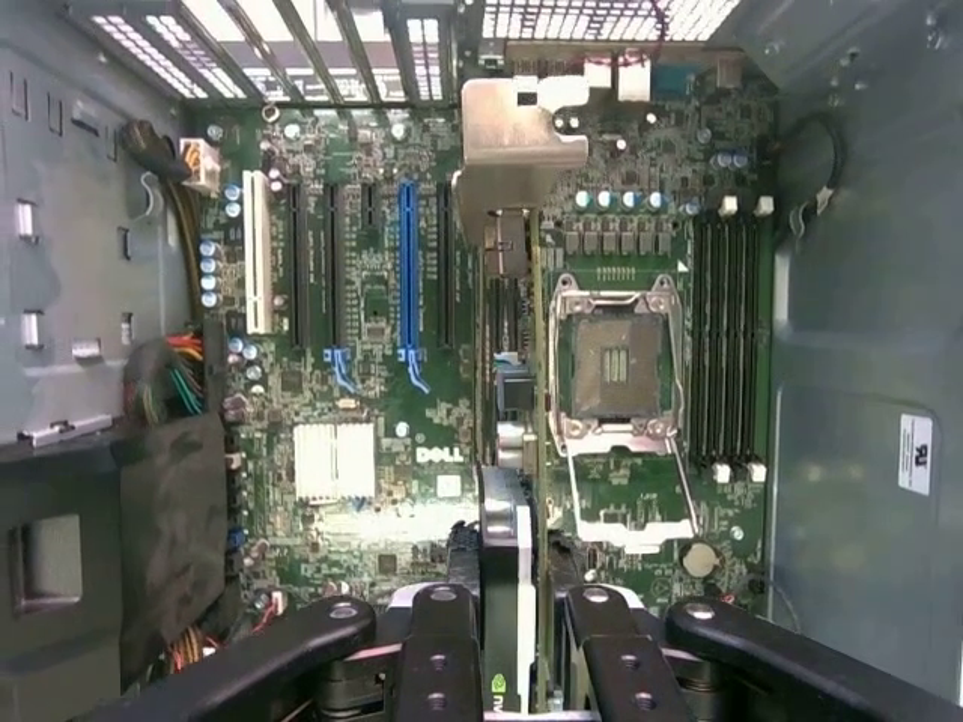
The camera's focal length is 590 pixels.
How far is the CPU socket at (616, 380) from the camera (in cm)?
32.7
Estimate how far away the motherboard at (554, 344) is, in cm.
33.1
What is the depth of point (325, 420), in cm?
33.3
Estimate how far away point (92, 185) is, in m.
0.24
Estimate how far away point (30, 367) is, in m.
0.21
